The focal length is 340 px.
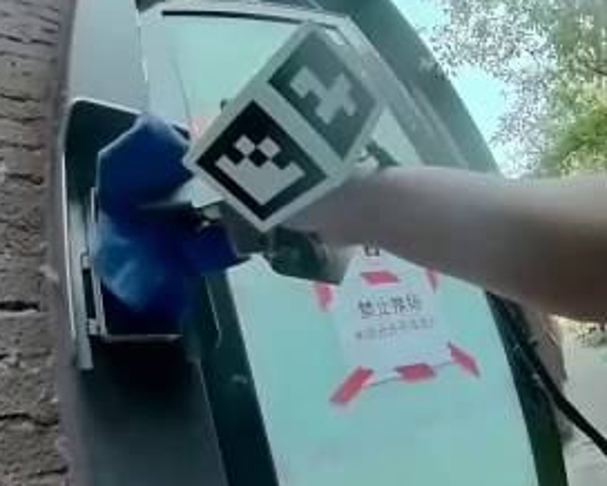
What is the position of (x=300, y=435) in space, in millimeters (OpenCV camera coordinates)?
(3, 320, 504)

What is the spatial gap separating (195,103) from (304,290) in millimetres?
563

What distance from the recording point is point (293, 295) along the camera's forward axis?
644 millimetres

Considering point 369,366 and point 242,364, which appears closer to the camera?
point 242,364

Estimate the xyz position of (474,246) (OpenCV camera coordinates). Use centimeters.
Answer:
(10.7, -0.2, 21.2)

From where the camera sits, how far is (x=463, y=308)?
0.787 m

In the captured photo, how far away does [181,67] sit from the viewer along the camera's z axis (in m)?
0.927

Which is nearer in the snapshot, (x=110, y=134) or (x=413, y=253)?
(x=413, y=253)

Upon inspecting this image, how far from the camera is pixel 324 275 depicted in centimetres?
27.2

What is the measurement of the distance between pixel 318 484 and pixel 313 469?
0.095ft

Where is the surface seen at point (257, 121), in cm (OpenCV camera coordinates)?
(-2.0, -5.8, 16.3)

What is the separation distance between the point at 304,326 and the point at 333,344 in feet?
0.214

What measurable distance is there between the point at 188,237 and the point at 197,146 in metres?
0.117

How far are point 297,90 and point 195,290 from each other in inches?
8.82

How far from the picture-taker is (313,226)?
240 mm

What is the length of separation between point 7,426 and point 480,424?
851 mm

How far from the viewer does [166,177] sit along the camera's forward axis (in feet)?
0.826

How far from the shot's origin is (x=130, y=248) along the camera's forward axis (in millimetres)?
257

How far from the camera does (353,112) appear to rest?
182 mm

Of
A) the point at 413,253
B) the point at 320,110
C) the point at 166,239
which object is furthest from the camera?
the point at 166,239

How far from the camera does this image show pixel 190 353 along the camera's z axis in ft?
0.994

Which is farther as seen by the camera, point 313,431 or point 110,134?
point 313,431

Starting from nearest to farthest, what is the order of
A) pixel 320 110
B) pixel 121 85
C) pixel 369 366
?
pixel 320 110
pixel 121 85
pixel 369 366
